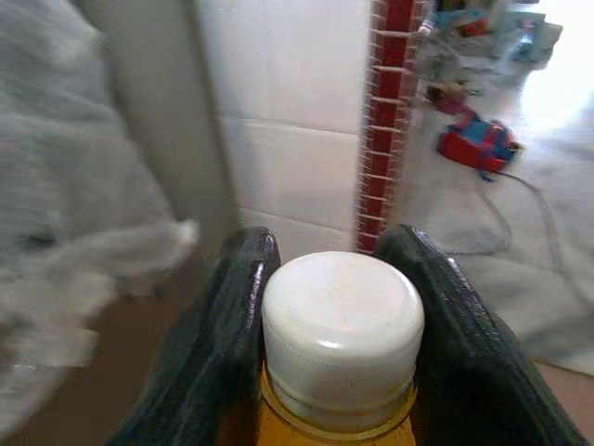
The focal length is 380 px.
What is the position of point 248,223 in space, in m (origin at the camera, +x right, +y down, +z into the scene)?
(-0.111, 0.015, 0.874)

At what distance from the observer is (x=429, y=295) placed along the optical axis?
2.64 inches

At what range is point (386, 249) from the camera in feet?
0.280

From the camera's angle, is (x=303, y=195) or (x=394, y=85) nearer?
(x=394, y=85)

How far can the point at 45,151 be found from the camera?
299 millimetres

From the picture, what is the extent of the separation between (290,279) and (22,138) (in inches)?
11.82

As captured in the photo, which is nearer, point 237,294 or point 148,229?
point 237,294

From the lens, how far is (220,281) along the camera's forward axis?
68mm

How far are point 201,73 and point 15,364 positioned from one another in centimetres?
48.7

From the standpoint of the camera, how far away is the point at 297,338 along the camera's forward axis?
0.196 feet

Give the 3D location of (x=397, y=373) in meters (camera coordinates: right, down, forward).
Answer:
(0.016, 0.025, 0.060)

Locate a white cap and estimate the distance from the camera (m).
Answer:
[342, 325], 0.060 m

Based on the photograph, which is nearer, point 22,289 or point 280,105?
point 22,289

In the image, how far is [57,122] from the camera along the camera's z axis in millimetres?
314

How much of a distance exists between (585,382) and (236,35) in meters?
0.983

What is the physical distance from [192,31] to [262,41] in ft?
0.357

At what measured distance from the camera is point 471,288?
0.223 feet

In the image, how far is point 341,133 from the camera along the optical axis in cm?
65.4
